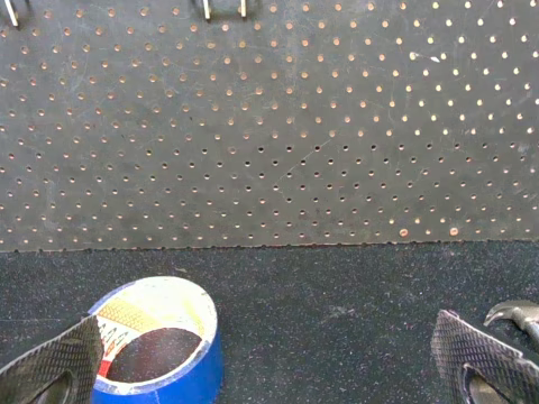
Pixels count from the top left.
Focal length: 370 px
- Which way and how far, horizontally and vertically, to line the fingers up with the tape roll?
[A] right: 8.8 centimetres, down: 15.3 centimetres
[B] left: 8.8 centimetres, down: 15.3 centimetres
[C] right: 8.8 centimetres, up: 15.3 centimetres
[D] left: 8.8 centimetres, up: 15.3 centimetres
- [B]
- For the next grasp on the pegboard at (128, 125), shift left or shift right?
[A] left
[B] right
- [A]
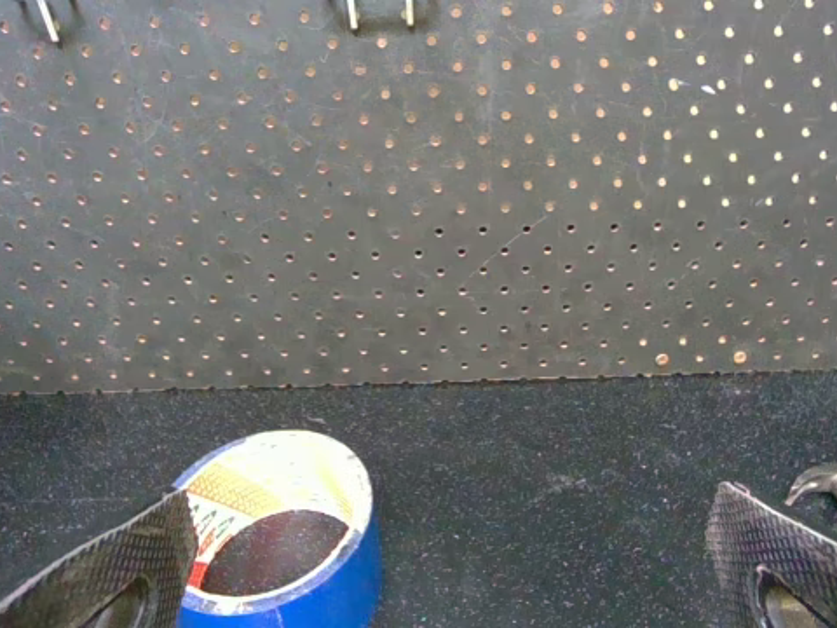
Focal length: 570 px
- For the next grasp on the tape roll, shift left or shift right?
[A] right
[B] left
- [B]
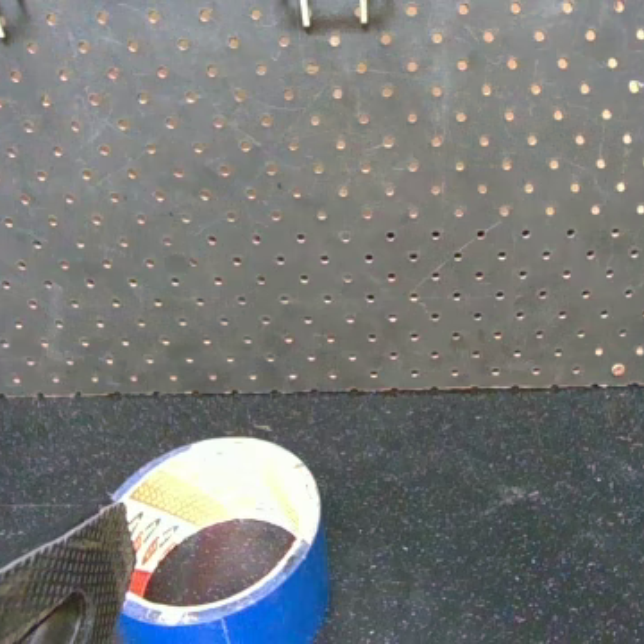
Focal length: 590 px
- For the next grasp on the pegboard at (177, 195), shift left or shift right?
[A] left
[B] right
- [A]
